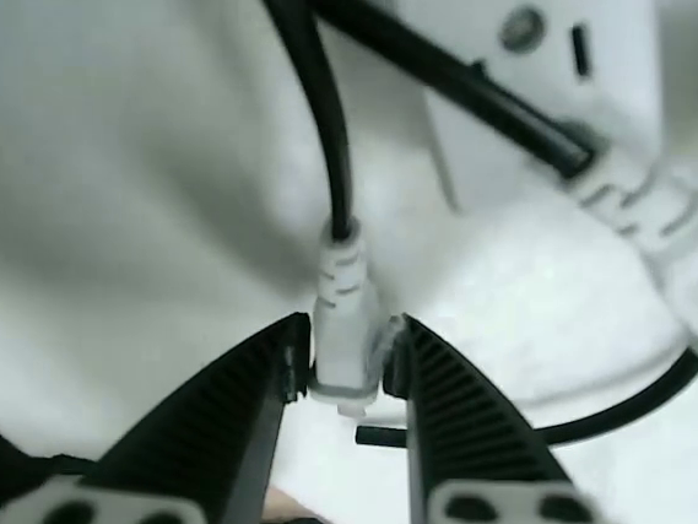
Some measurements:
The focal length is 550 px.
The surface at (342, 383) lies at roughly one hundred twenty-five millimetres from the camera.
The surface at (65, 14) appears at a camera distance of ninety-four millimetres.
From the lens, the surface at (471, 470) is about eighty-five millimetres away.
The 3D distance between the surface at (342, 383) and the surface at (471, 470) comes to forty-five millimetres.
